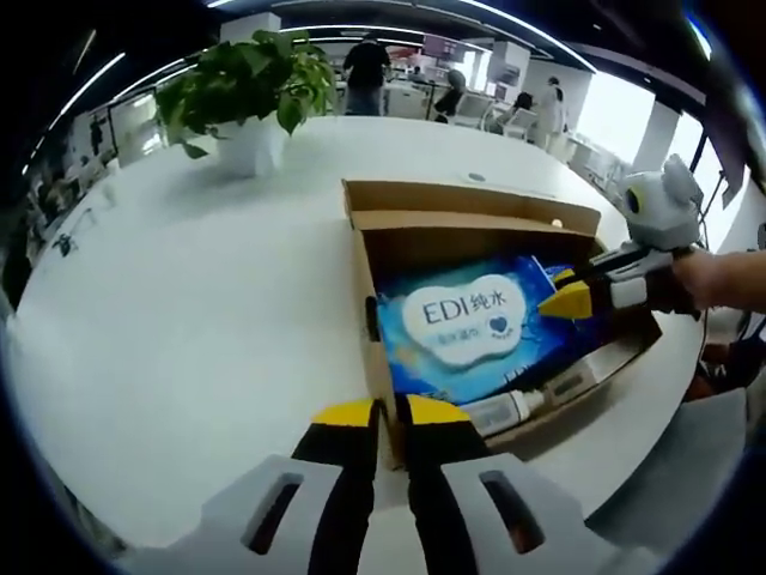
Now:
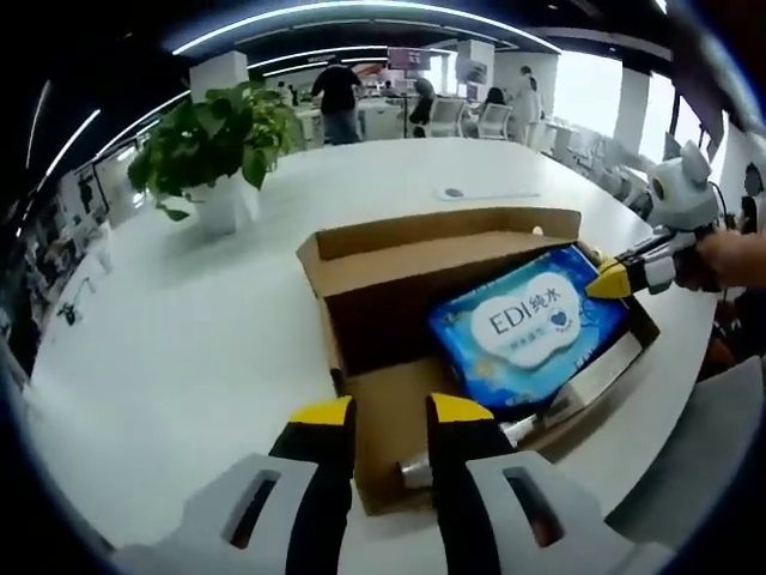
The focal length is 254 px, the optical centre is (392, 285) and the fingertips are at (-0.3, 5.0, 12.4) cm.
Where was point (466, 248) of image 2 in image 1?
[492, 222]
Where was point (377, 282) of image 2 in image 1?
[416, 225]
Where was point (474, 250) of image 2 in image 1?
[500, 225]
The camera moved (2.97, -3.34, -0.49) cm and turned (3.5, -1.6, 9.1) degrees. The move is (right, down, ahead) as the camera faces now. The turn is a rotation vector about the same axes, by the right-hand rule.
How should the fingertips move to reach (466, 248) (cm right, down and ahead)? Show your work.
Match in image 1: (492, 222)
Lens distortion: too large to triangulate
Depth: about 27.0 cm
Right of the camera: about 8.2 cm
Down from the camera: about -4.1 cm
Offset = (right, down, depth) - fingertips = (8.2, -4.1, 27.0) - (-0.3, 5.0, 12.4) = (8.5, -9.1, 14.6) cm
Between the fingers? no
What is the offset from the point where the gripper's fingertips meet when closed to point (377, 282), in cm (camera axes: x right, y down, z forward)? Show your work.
Match in image 1: (416, 225)
Lens distortion: small
Without the rotation = (416, 225) rotated by (-3.5, 1.6, -9.1) degrees = (414, 237)
Disparity in y = 237 - 282 = -45 px
Pixels from centre = 237 - 285 = -48 px
Depth = (focal length * move down - pixels from centre * move ahead) / disparity = (254 * (-3.34) - (-48) * (-0.49)) / (-45) = (-848.36 - 23.52) / (-45) = -871.88 / (-45) = 19.4 cm
Right of the camera = (x - centre x) * depth / focal length = (377 - 392) * 19.4 / 254 = -1.1 cm
Down from the camera = (y - centre y) * depth / focal length = (282 - 285) * 19.4 / 254 = -0.2 cm
Offset = (right, down, depth) - fingertips = (-1.1, -0.2, 19.4) - (-0.3, 5.0, 12.4) = (-0.8, -5.2, 7.0) cm
Between the fingers? no
